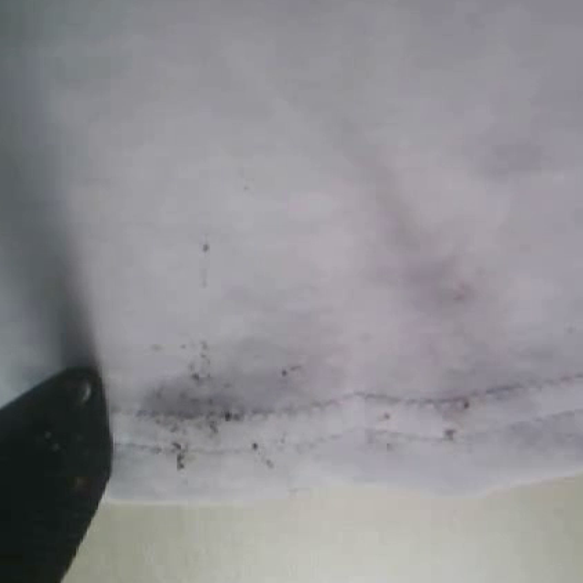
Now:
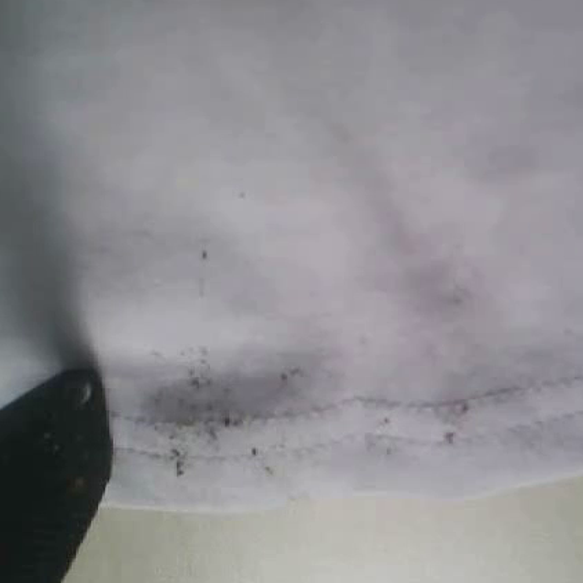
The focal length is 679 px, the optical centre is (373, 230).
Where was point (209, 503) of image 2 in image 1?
[208, 497]
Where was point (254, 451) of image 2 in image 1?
[255, 445]
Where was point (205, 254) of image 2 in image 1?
[206, 247]
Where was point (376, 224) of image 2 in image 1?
[379, 220]
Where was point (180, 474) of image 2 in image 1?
[181, 467]
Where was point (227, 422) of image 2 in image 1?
[228, 416]
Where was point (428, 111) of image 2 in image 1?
[434, 107]
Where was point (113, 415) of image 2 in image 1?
[114, 411]
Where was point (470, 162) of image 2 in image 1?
[475, 159]
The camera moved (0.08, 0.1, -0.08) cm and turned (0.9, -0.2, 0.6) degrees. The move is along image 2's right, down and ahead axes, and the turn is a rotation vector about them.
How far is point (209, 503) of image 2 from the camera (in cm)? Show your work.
Match in image 1: (208, 497)
Lens distortion: small
Corrected for the turn = (208, 497) rotated by (-0.9, 0.2, -0.6) degrees = (212, 511)
Shift in y = 511 − 503 = 8 px, too small to triangulate
Estimated depth ≈ 12.7 cm
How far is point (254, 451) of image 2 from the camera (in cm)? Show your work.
Match in image 1: (255, 445)
Lens distortion: small
Corrected for the turn = (255, 445) rotated by (-0.9, 0.2, -0.6) degrees = (259, 458)
Shift in y = 458 − 451 = 7 px, too small to triangulate
Estimated depth ≈ 12.4 cm
